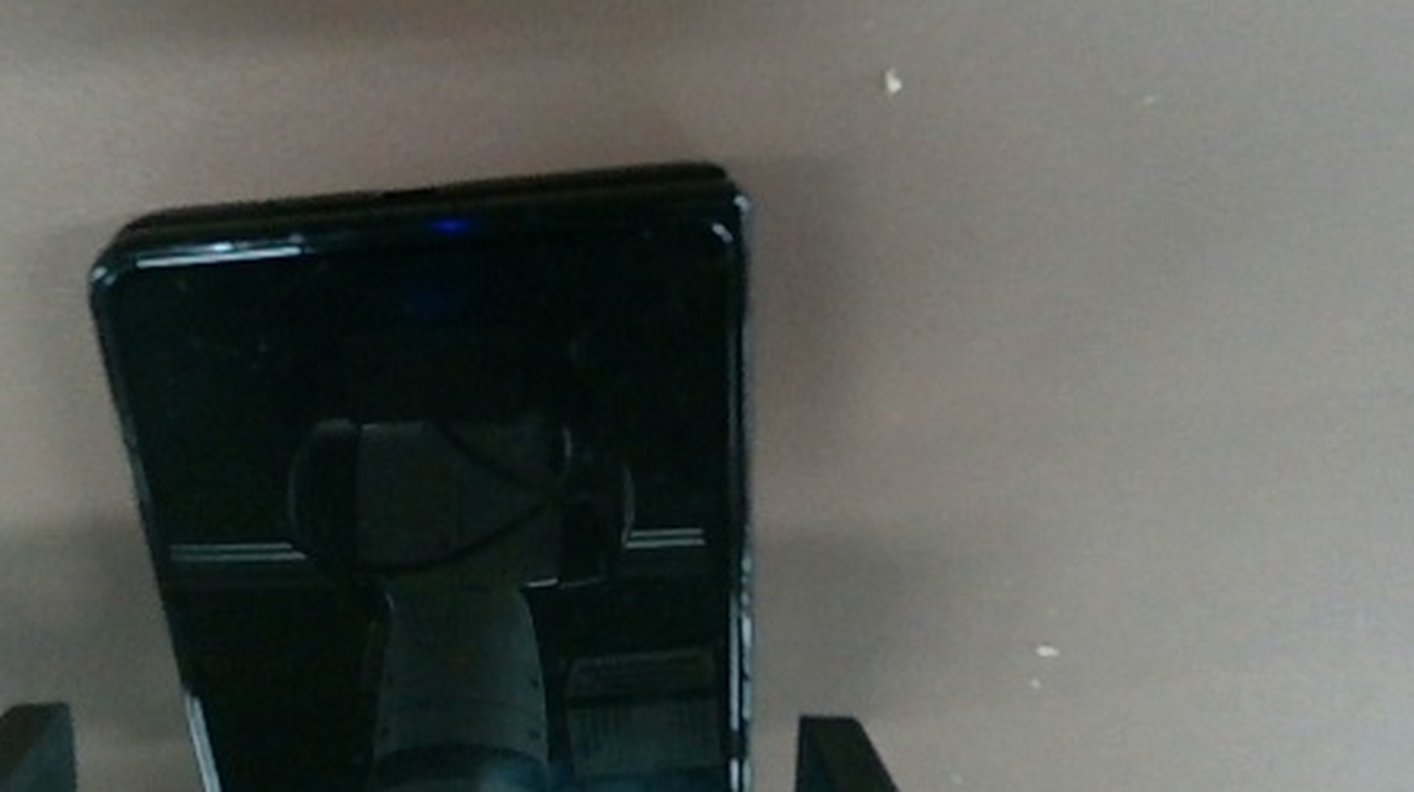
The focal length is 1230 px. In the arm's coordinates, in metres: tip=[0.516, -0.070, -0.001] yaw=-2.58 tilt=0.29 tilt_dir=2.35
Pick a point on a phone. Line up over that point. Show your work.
Phone: pixel (442, 606)
Going straight down, the gripper lands at: (447, 742)
Gap right in the image ~ 0.001 m
Gap up in the image ~ 0.028 m
Image right, in the arm's axes = (cos(yaw), sin(yaw)) = (cos(-2.58), sin(-2.58)) = (-0.846, -0.533)
Image up, in the arm's axes = (-sin(yaw), cos(yaw)) = (0.533, -0.846)
Move = gap right * image right + gap up * image up = 0.001 * (-0.846, -0.533) + 0.028 * (0.533, -0.846) = (0.014, -0.024) m
Target = tip + move = (0.516, -0.070) + (0.014, -0.024) = (0.530, -0.094) m
Distance to move = sqrt(0.014**2 + (-0.024)**2) = 0.028 m
Lined up before the move (within 0.02 m)? 0.028 >= 0.02, so no
